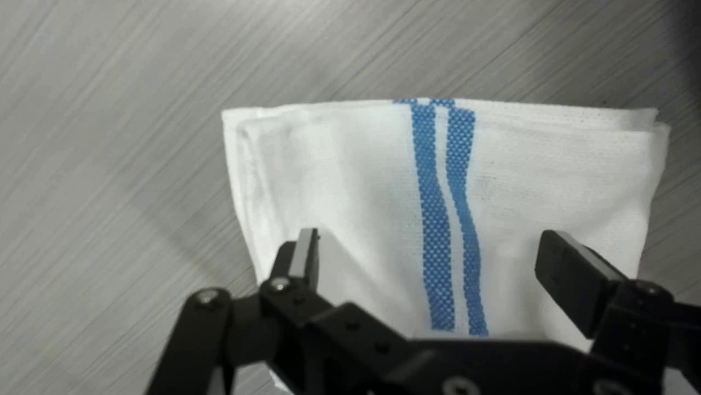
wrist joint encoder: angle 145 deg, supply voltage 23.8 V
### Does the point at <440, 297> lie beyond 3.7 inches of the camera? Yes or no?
yes

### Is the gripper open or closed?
The gripper is open.

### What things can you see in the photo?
A folded white cloth with blue stripes, a grey surface, and a black gripper.

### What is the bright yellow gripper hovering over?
The gripper is black, not yellow; it's over a folded cloth.

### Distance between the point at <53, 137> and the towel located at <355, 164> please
5.7 inches

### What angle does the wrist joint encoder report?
145 degrees

